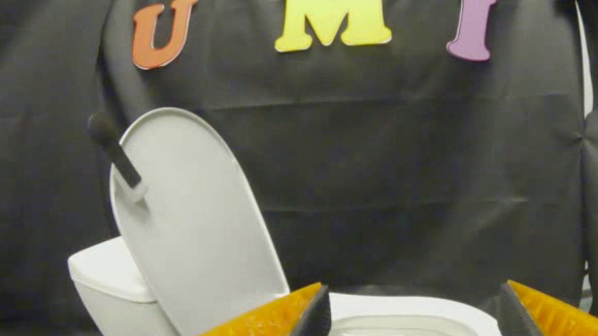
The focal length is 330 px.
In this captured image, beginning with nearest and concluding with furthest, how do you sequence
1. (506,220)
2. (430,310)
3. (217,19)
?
(430,310) < (506,220) < (217,19)

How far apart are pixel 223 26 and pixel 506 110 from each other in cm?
107.1

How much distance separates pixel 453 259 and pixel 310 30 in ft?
3.415

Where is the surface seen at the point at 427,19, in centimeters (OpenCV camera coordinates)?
(37.8, -56.1, 92.0)

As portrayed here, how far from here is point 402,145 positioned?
3.374 ft

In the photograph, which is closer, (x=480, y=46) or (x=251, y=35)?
(x=480, y=46)

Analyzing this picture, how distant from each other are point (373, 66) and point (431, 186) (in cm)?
49.0

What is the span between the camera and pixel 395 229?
3.581 feet

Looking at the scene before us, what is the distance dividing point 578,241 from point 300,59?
116.5cm

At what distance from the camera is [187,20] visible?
45.79 inches

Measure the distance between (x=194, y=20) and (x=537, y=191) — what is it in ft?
4.763

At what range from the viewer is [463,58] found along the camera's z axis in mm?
912

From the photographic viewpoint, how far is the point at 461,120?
956 millimetres

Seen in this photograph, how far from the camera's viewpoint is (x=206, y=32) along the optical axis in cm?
114.6

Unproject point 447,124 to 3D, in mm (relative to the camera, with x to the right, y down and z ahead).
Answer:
(467, -162, 972)

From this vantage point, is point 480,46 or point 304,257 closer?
point 480,46

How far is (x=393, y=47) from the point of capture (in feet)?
3.196

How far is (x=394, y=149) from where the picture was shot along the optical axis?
1.038m

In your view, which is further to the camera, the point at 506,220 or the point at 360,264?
the point at 360,264

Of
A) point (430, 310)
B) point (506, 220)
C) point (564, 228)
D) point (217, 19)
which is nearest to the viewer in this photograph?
point (430, 310)

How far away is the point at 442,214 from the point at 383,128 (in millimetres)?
393

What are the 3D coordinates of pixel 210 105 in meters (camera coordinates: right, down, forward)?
(-0.342, -0.251, 1.191)

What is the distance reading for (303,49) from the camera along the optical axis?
1059 mm
